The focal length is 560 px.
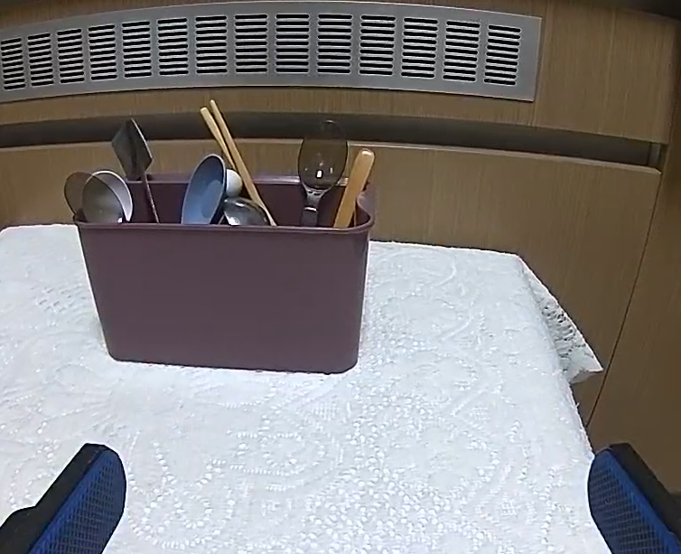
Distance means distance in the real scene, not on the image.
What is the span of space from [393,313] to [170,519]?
24.0 cm

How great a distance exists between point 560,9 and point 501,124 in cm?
12.6

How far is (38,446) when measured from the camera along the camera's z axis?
11.53 inches

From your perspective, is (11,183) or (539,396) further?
(11,183)

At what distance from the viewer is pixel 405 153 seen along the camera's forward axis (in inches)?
20.22

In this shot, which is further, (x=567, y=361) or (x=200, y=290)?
(x=567, y=361)

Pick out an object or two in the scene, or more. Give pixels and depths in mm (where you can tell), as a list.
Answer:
- blue spoon (204,192): 364 mm
- maroon utensil holder (229,291): 339 mm
- dark plastic spoon (321,166): 376 mm
- dark spatula (132,151): 379 mm
- white lace cloth (270,485)

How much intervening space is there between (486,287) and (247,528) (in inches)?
11.76

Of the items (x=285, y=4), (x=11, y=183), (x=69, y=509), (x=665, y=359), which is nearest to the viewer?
(x=69, y=509)

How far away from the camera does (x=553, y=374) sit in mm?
369

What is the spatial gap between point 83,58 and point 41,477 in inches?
15.76

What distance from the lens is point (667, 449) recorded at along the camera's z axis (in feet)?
2.242

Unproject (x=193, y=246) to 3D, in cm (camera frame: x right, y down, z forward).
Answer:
(-8.8, -1.8, 32.4)

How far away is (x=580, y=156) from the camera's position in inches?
20.02

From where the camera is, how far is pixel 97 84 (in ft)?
1.618

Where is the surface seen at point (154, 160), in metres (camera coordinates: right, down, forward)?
(-0.189, -0.119, 0.536)

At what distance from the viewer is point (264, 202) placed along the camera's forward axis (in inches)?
15.30

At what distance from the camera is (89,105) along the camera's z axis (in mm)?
504
